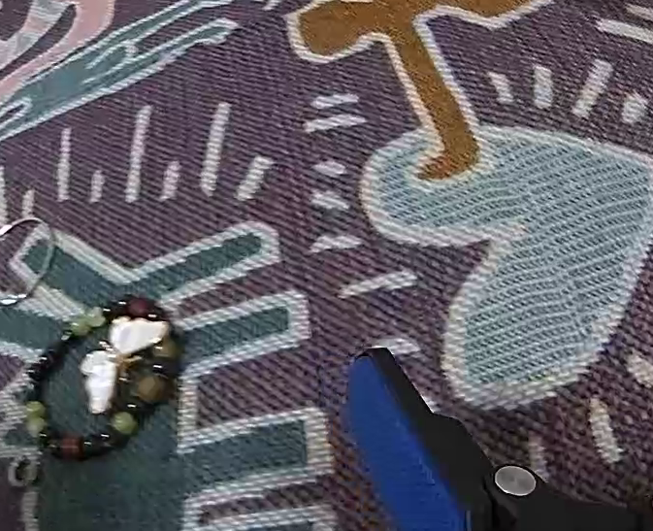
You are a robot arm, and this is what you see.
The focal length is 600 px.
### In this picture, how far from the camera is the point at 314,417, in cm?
It's roughly 18.3 cm from the lens.

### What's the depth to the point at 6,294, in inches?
9.7 in, roughly.

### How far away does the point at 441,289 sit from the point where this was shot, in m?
Its depth is about 0.195 m.

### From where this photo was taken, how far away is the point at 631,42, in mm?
Maybe 220 mm.

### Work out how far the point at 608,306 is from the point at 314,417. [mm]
They're about 98 mm apart.

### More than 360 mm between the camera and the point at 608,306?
no

